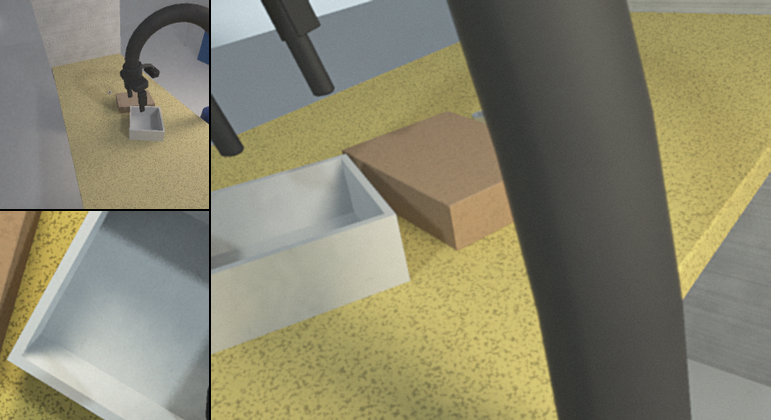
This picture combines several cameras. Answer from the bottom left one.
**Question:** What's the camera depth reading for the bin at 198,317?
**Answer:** 21.1 centimetres.

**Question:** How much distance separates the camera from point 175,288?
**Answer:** 20.8 centimetres.

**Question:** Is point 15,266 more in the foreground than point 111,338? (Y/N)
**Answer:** Y.

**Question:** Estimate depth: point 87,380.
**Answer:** 18.9 centimetres.

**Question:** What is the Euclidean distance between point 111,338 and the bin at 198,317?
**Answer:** 5.5 centimetres.

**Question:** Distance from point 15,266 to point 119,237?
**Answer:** 6.8 centimetres.

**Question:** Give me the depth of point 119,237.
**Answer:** 20.3 centimetres.

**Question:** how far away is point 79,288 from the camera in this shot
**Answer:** 20.8 centimetres.

